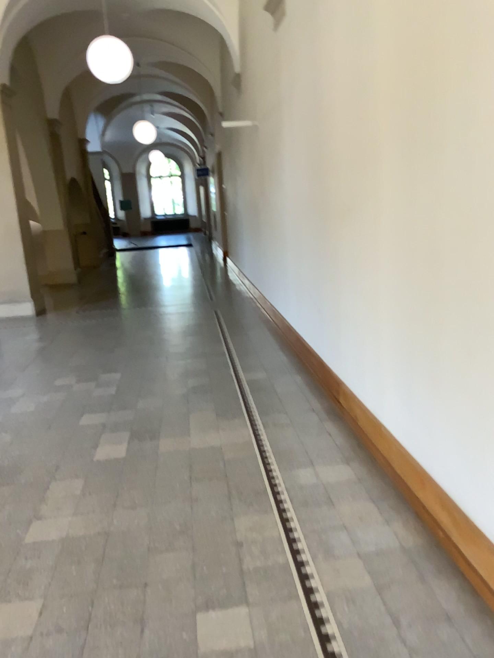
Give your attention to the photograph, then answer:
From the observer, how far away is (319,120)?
12.2ft

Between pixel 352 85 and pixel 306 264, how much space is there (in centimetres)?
173

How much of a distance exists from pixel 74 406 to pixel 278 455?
1.81m

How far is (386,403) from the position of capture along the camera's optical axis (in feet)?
9.80

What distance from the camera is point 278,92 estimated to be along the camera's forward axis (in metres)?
4.84

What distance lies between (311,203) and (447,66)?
218cm

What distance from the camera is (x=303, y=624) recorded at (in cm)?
194

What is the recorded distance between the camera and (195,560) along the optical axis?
2.32 m

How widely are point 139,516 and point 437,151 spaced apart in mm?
2136

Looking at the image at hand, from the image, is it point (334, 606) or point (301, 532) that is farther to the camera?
point (301, 532)

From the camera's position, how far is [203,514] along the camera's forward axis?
2670 mm

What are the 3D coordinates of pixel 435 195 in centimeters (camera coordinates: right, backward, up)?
(76, -219, 51)

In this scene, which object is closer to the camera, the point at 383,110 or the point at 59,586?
the point at 59,586

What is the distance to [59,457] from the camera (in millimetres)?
3361

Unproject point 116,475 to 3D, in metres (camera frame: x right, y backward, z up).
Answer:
(-0.74, -3.09, -0.87)

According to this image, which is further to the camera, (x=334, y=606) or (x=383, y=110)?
(x=383, y=110)

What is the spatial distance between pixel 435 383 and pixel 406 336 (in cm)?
32

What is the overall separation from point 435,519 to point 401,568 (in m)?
0.28

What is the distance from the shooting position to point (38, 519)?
107 inches

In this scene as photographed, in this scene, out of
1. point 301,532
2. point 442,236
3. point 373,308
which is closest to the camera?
point 442,236

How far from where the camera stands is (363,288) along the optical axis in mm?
3189

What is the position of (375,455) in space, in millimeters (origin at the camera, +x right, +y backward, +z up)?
(728, -3057, -748)

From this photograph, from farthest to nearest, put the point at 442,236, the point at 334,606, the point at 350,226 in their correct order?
1. the point at 350,226
2. the point at 442,236
3. the point at 334,606
